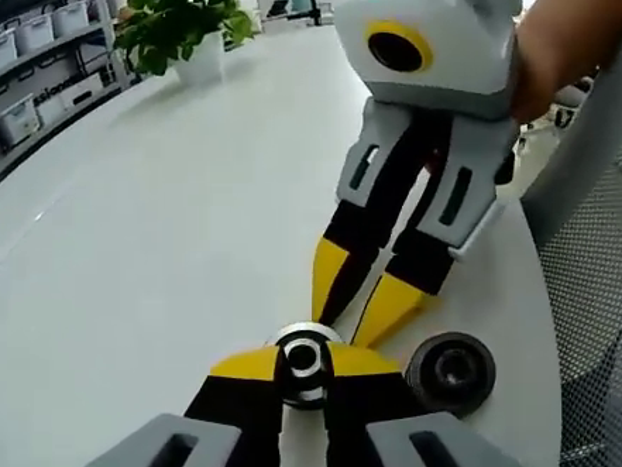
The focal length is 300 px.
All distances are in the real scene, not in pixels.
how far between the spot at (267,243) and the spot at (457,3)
18.3cm.
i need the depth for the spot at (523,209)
20.9cm.
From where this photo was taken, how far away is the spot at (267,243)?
21.1cm.
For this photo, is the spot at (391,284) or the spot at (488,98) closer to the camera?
The spot at (488,98).
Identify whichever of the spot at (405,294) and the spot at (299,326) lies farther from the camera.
The spot at (299,326).
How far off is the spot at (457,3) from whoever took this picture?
7.0cm.
